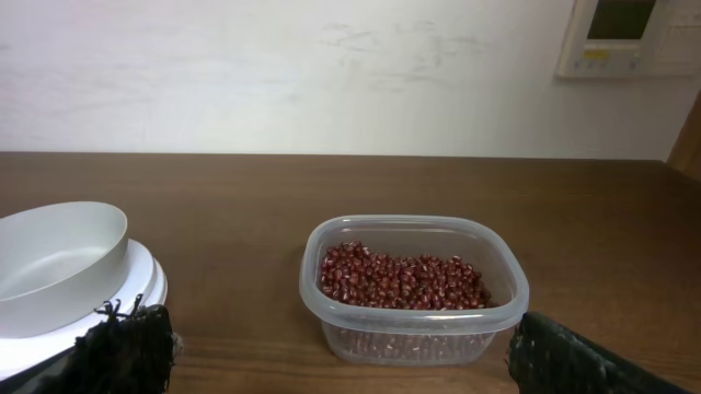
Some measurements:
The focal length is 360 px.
Tell me which way, left or right, the TCP should go for the bowl @ (64, 240).
a. right
b. left
-> b
How far apart are the fingertips and the container @ (392, 337)?
a. 33 cm
b. 8 cm
c. 4 cm
d. 16 cm
-> d
How far is the bowl @ (64, 240) beyond where the jaws currently end, along the gripper axis?
a. 19 cm
b. 4 cm
c. 2 cm
d. 9 cm
-> a
